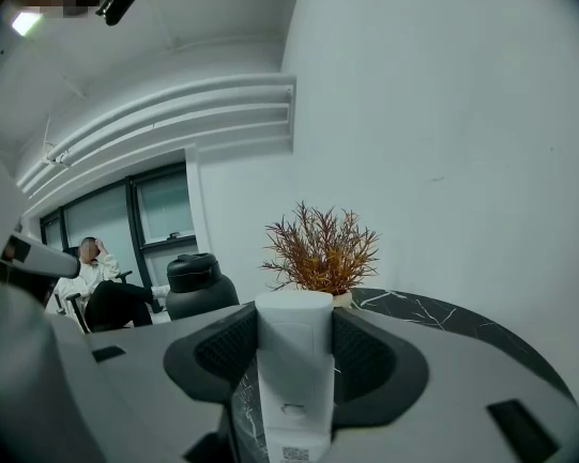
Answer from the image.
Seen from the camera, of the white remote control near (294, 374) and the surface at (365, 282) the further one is the surface at (365, 282).
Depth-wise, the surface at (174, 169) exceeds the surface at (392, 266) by 108.2cm.
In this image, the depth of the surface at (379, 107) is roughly 38.2cm.
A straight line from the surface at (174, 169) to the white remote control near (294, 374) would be 213.1cm long.
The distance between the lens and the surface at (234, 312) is 8.0cm.
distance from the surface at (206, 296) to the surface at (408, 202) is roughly 52.2cm
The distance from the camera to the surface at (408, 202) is 38.1cm.
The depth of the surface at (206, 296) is 23.9cm.
